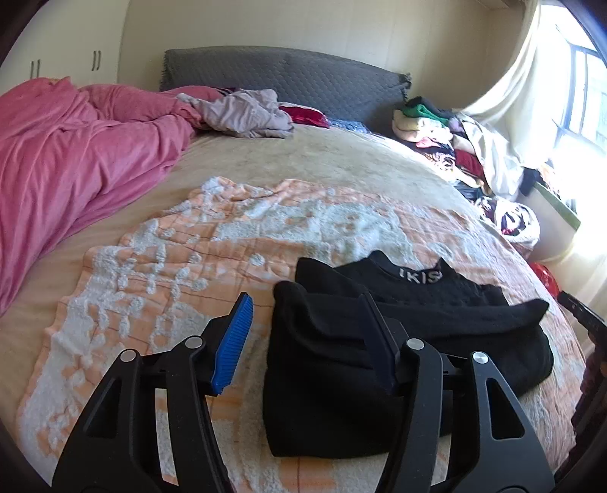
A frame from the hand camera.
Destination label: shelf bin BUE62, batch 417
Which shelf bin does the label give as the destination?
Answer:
Shelf bin BUE62
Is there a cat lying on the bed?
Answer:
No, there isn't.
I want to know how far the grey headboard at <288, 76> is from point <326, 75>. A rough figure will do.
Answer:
Roughly 30 cm in a straight line.
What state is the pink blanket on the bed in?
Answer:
It is bunched up in a loose heap.
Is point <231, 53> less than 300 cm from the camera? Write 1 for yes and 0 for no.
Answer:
1
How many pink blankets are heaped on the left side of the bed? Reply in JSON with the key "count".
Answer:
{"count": 1}
